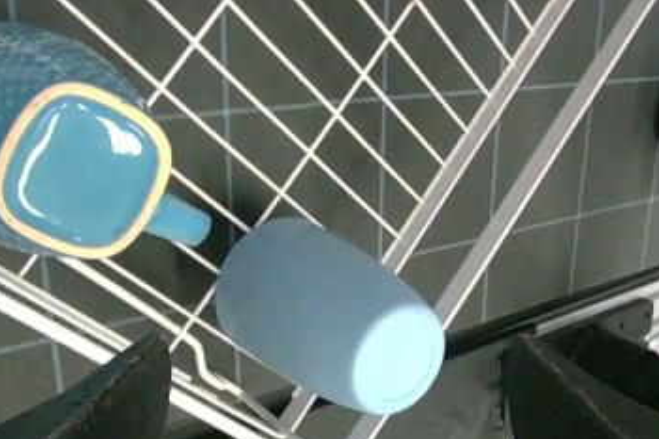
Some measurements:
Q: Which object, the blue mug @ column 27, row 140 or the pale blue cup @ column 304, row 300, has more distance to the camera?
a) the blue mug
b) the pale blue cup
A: b
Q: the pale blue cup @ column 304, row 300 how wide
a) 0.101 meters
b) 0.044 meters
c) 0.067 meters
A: c
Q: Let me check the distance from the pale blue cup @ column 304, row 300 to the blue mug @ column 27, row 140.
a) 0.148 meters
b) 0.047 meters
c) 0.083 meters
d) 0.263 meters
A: a
